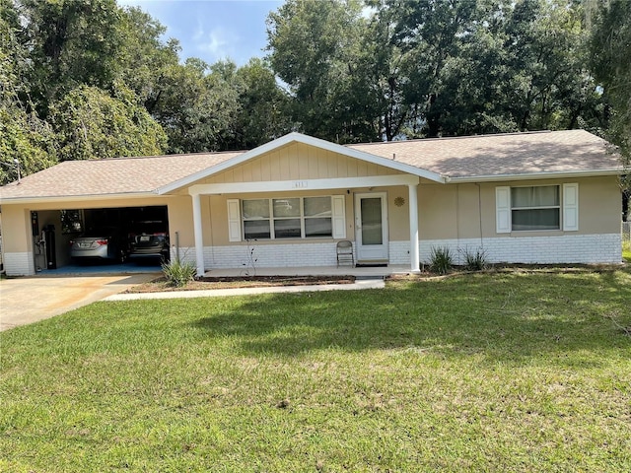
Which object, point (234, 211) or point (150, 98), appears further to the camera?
point (150, 98)

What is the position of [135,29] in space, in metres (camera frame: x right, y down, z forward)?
(-12.06, -13.91, 30.42)

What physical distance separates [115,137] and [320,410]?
2282cm

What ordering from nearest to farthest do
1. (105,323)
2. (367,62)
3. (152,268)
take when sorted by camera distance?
(105,323), (152,268), (367,62)

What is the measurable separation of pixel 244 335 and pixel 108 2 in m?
23.4

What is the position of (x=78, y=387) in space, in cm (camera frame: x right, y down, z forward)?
(-242, 155, 464)

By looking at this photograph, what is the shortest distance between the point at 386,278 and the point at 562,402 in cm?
680

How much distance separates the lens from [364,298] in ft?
27.7

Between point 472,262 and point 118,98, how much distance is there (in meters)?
22.0

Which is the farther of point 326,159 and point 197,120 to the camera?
point 197,120

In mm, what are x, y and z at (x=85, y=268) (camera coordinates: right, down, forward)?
(-7463, 1039, 14719)

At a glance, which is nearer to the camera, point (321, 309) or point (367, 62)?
point (321, 309)

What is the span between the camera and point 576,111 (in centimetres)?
2495

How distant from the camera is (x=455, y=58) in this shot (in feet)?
83.2

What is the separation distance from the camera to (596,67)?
955 centimetres

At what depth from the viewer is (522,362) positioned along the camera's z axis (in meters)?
4.77

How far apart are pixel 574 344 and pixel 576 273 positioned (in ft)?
18.7

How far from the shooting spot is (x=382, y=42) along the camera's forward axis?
91.3ft

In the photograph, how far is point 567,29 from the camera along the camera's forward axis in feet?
75.3

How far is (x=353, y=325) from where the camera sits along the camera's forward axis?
6.54 metres

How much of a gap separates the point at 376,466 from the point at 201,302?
629 centimetres

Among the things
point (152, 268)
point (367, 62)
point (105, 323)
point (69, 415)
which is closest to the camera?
point (69, 415)

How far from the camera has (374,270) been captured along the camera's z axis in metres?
11.7
